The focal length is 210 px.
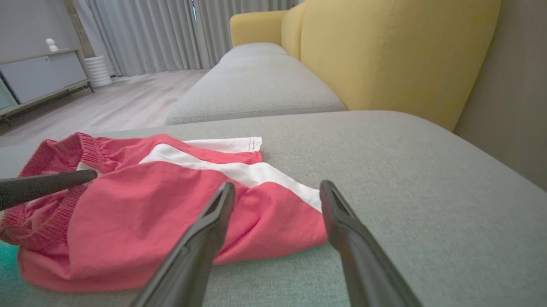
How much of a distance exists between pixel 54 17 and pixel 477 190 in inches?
155.16

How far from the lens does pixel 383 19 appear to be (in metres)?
0.481

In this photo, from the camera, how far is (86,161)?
0.694 feet

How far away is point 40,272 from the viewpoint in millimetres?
151

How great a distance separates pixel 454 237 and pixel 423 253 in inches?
1.52

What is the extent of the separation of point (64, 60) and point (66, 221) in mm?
3019

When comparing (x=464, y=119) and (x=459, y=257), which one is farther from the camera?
(x=464, y=119)

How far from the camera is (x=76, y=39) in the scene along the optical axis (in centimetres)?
259.5

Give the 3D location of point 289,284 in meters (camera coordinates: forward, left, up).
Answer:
(0.158, -0.012, -0.087)

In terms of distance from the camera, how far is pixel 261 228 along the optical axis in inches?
6.35

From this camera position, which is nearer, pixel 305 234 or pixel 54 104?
pixel 305 234

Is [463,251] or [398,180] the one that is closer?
[463,251]

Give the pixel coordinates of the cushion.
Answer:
(384, 170)

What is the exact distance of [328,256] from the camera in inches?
6.83

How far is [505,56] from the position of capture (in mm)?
476

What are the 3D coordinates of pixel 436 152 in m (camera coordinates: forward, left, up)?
(0.296, -0.233, 0.026)

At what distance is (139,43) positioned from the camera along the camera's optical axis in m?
3.146

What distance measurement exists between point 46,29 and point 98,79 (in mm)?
681
